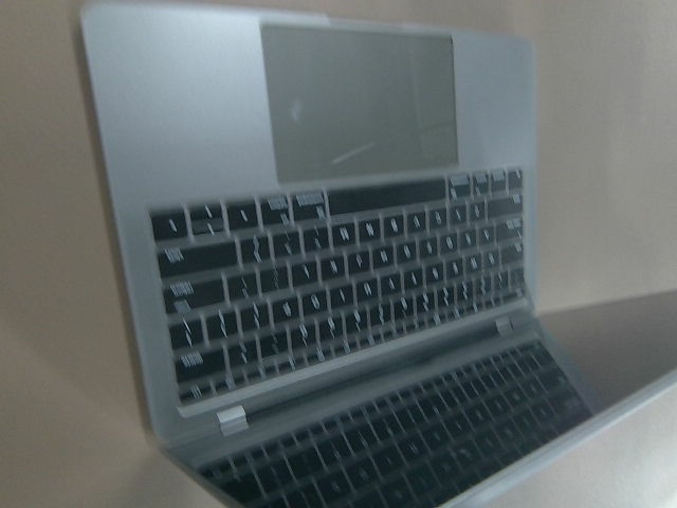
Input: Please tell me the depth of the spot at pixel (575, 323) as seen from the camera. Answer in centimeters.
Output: 44.3 cm
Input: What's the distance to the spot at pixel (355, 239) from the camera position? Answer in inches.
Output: 11.9 in
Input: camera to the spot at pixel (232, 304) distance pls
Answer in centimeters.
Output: 26.7 cm
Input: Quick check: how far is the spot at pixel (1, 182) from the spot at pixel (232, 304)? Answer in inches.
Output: 4.7 in
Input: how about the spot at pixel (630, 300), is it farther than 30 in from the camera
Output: no
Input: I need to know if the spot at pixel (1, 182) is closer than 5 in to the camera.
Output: no
